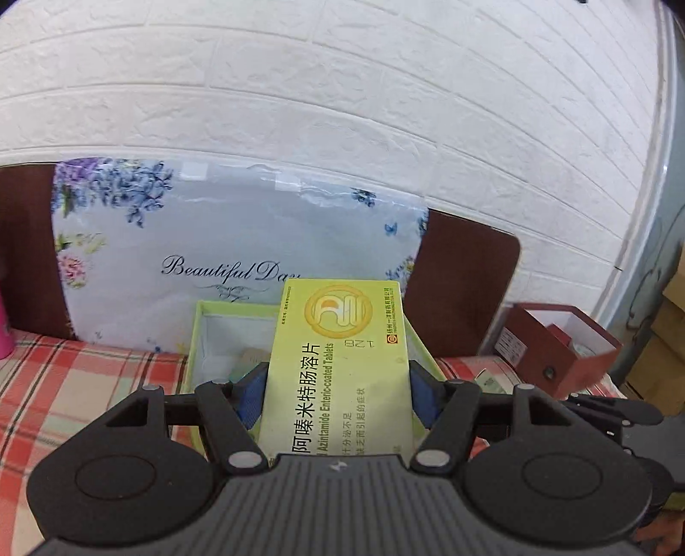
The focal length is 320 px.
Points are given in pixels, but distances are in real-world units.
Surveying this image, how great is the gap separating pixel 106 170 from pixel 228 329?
0.824 feet

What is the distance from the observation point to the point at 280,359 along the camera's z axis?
0.456 feet

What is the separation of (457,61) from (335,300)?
0.386m

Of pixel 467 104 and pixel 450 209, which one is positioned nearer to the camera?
pixel 467 104

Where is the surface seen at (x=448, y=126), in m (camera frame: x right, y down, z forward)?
(0.147, -0.219, 0.369)

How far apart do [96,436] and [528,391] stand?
12.4 centimetres

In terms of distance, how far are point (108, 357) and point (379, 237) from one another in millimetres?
402

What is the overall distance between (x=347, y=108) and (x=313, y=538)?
0.387 metres

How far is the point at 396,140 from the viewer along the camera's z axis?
36.5 cm

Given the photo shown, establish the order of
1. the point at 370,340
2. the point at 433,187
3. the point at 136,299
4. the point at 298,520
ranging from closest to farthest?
1. the point at 298,520
2. the point at 370,340
3. the point at 136,299
4. the point at 433,187

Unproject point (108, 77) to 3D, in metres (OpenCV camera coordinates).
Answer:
(-0.265, -0.245, 0.231)

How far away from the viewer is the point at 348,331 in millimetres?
148

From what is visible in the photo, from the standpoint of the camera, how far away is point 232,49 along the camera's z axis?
264mm

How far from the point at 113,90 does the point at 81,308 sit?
0.283 metres

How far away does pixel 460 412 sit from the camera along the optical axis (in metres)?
0.081

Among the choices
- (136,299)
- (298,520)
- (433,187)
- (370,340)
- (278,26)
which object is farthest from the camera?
(433,187)

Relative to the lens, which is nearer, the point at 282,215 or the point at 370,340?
the point at 370,340

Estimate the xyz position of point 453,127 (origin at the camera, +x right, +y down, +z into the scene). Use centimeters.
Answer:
(15.5, -22.0, 37.1)

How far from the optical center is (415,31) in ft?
0.963

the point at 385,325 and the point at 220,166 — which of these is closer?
the point at 385,325

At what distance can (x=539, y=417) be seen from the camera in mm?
77

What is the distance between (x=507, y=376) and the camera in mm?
506

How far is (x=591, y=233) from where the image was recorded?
55.0 cm
